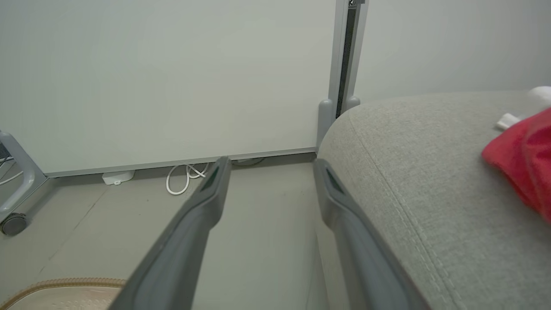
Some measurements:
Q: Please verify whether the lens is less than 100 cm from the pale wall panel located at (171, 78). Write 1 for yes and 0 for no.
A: 1
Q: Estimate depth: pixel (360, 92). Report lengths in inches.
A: Maybe 24 in.
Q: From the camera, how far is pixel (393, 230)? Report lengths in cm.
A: I'd estimate 17 cm.
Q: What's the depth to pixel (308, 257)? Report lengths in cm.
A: The camera is 49 cm from pixel (308, 257).
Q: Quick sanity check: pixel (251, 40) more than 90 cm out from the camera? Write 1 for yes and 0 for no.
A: 0
